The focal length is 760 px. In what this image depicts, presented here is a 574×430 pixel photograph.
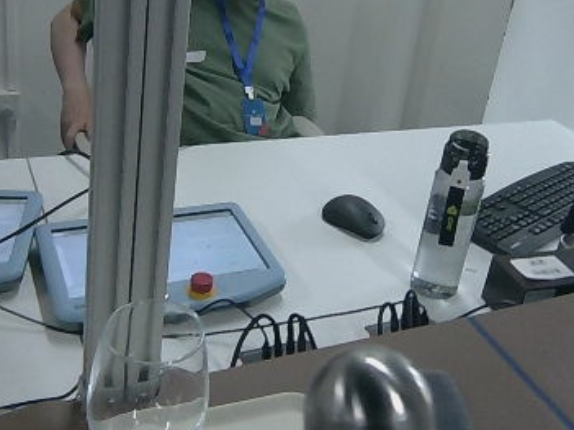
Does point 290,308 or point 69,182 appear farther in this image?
point 69,182

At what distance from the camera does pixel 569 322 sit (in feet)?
3.205

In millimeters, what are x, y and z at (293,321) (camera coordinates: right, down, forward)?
(9, 134, 982)

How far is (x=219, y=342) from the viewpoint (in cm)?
98.8

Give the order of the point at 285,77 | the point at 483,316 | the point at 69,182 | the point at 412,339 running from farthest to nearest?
the point at 285,77, the point at 69,182, the point at 483,316, the point at 412,339

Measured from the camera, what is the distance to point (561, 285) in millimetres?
1133

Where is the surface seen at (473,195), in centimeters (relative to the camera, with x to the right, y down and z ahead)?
(26.4, -2.8, 106.8)

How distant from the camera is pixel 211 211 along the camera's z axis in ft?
4.189

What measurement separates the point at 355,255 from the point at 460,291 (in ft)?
0.591

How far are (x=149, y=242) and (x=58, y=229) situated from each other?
1.963 feet

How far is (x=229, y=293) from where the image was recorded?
3.516 feet

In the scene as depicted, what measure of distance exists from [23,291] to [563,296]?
726 mm

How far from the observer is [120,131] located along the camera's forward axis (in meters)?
0.550

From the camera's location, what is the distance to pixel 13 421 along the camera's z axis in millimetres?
692

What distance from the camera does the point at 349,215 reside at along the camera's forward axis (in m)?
1.311

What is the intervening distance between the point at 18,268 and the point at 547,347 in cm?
69.4

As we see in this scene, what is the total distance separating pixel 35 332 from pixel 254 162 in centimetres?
66.3

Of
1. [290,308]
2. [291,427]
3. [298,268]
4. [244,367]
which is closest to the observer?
[291,427]

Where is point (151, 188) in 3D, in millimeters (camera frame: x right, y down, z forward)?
(-103, -20, 583)

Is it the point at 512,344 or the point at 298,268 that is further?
the point at 298,268

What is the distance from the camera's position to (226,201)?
4.458 ft

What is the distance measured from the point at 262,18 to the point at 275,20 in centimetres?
3.8

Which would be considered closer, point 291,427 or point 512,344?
point 291,427
